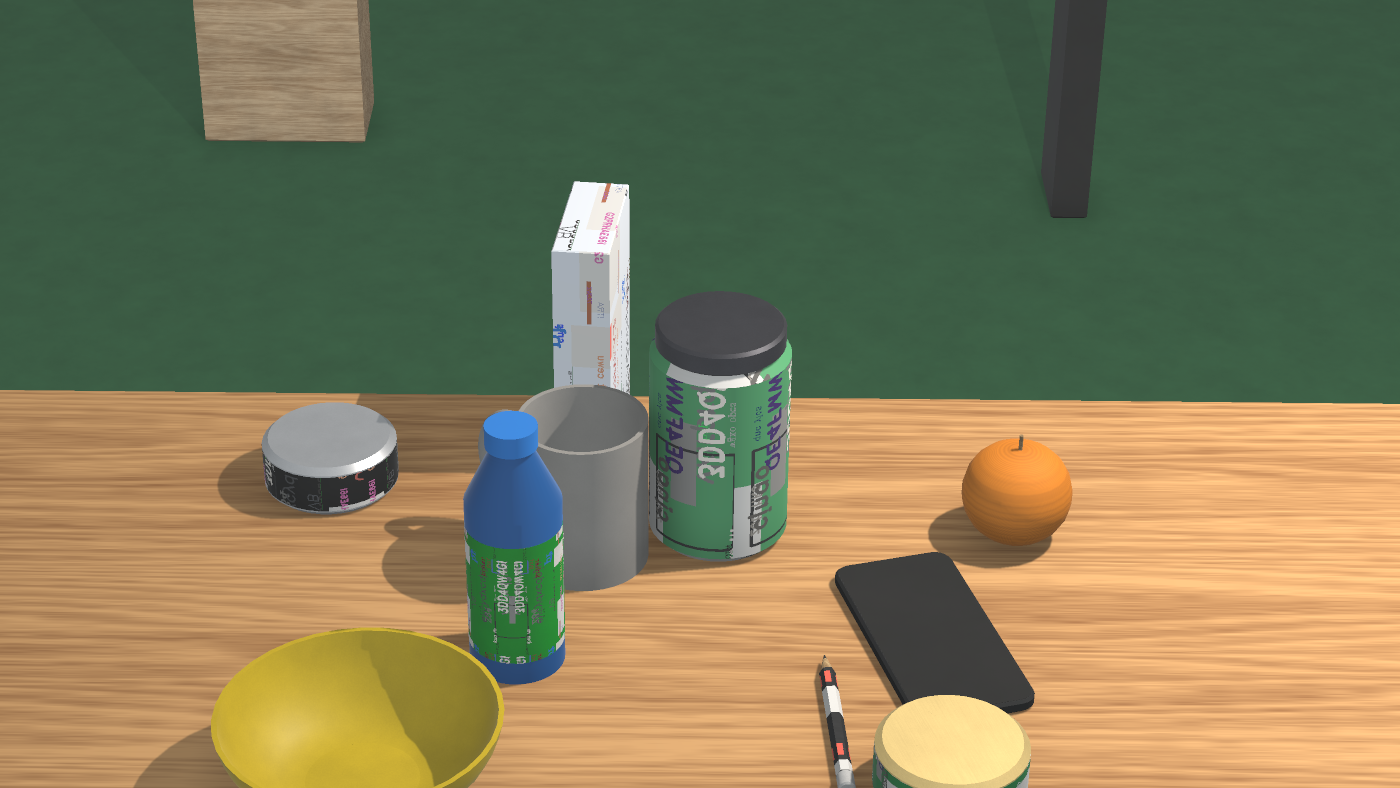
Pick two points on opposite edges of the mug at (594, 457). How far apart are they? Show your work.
Actual size ≈ 12.2 cm
Endpoints: (576, 385), (626, 580)
Size in pixels = √((626 - 576)² + (580 - 385)²) = 201 px
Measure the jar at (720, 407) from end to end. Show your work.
Actual size ≈ 16.5 cm
Endpoints: (720, 291), (720, 561)
Size in pixels = 561 - 291 = 270 px
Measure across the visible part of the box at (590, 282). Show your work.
Actual size ≈ 13.1 cm
Endpoints: (590, 182), (590, 384)
Size in pixels = 384 - 182 = 202 px
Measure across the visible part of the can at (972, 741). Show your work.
Actual size ≈ 8.4 cm
Endpoints: (874, 741), (1029, 741)
Size in pixels = 1029 - 874 = 155 px
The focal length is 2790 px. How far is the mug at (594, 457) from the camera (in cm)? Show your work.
Depth = focal length · actual size / size in pixels = 2790 · 12.2 / 201 = 169.3 cm
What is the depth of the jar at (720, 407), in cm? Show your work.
Depth = focal length · actual size / size in pixels = 2790 · 16.5 / 270 = 170.5 cm
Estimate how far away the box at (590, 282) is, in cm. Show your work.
Depth = focal length · actual size / size in pixels = 2790 · 13.1 / 202 = 180.9 cm
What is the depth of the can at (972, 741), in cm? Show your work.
Depth = focal length · actual size / size in pixels = 2790 · 8.4 / 155 = 151.2 cm
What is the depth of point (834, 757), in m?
1.541
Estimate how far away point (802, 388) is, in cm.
367.3
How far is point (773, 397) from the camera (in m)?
1.657
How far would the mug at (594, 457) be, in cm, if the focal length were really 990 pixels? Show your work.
Depth = focal length · actual size / size in pixels = 990 · 12.2 / 201 = 60.1 cm
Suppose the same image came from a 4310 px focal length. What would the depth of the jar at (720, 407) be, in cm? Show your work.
Depth = focal length · actual size / size in pixels = 4310 · 16.5 / 270 = 263.4 cm
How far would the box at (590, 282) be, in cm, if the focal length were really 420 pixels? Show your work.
Depth = focal length · actual size / size in pixels = 420 · 13.1 / 202 = 27.2 cm
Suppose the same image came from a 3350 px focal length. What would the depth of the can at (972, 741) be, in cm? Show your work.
Depth = focal length · actual size / size in pixels = 3350 · 8.4 / 155 = 181.5 cm
